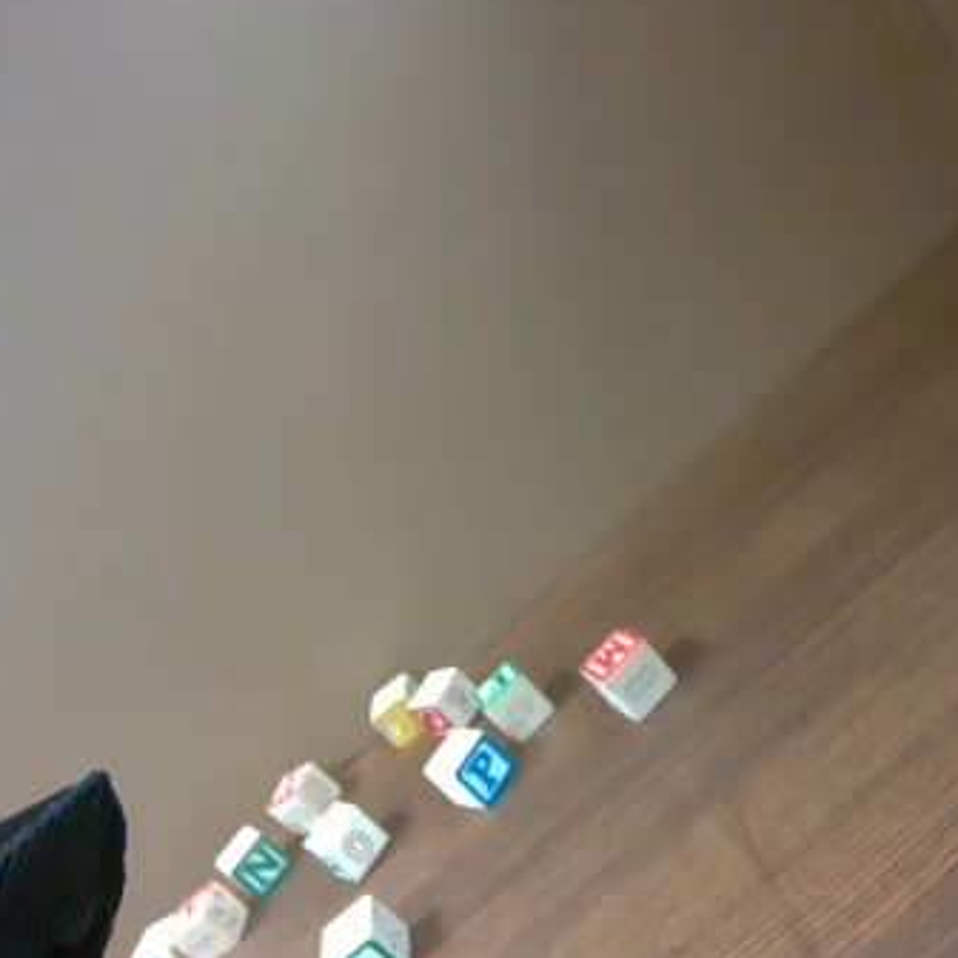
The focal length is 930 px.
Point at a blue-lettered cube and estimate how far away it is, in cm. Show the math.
Location: (474, 765)
Endpoints: (443, 739), (499, 796)
Span in pixels = √((499 − 443)² + (796 − 739)²) = 80 px
True span ≈ 4.2 cm
Depth = focal length × true span ÷ span in pixels = 930 × 4.2 ÷ 80 = 48.8 cm
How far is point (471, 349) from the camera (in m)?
0.60
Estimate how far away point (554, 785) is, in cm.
45.8
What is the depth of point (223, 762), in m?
0.62
